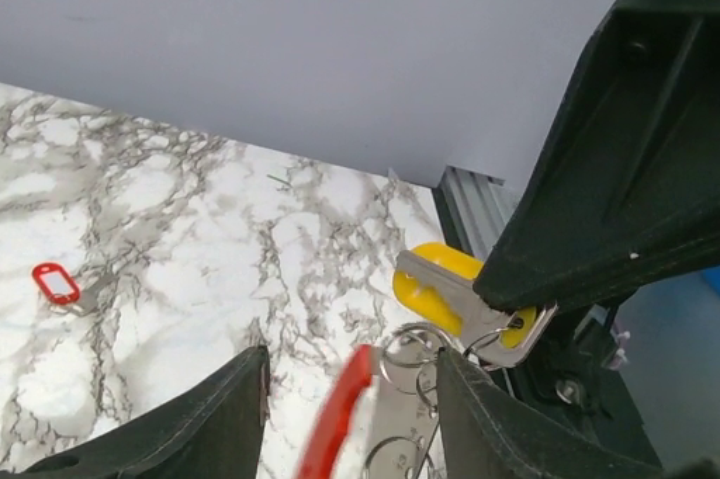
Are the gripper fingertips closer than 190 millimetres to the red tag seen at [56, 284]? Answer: No
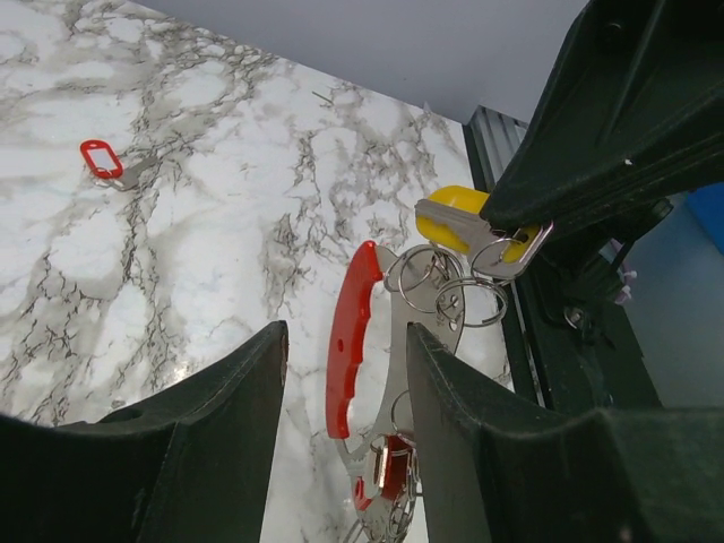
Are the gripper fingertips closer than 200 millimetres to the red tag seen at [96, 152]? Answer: No
